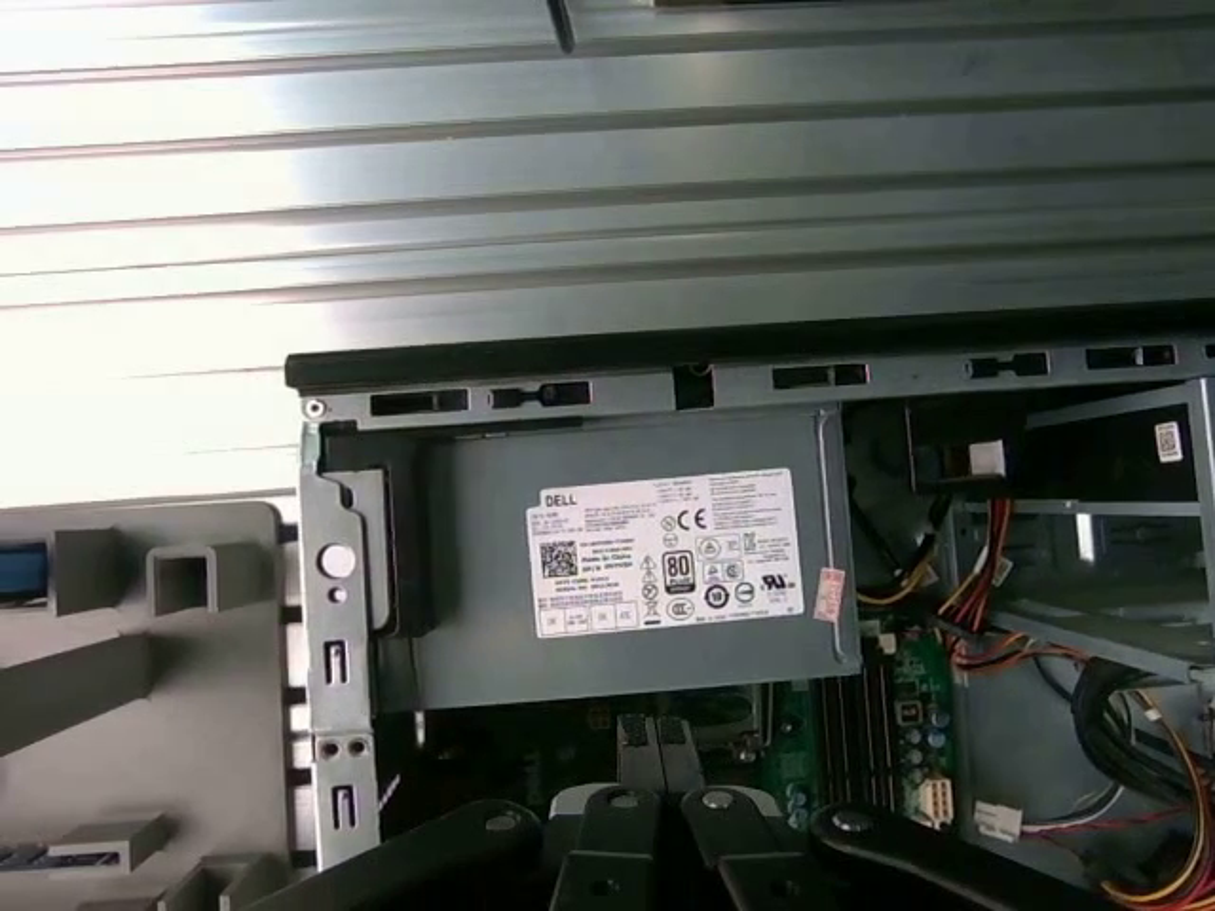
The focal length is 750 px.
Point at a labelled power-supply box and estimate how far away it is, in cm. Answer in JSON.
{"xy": [627, 572], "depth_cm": 21.6}
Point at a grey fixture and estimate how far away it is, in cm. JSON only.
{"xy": [133, 648], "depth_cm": 34.9}
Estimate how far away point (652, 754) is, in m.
0.139
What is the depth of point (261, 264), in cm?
37.6
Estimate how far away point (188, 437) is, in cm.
37.1
